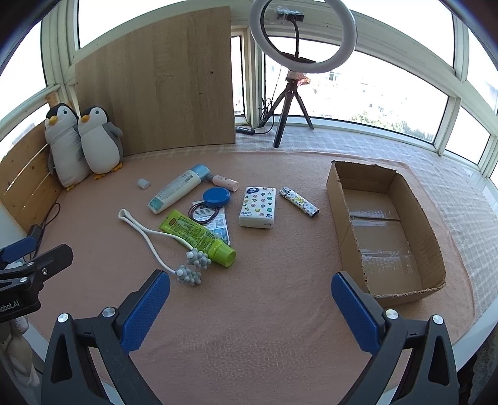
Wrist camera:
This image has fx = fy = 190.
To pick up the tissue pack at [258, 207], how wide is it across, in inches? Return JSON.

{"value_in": 2.1}

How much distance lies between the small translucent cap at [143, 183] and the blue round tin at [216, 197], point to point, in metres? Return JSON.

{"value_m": 0.205}

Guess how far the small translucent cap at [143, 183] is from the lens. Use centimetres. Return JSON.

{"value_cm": 40.0}

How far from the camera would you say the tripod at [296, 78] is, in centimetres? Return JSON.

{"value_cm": 38.9}

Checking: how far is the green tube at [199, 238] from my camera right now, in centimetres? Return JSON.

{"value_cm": 29.3}

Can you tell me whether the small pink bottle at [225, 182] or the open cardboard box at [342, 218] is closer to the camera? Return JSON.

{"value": "open cardboard box"}

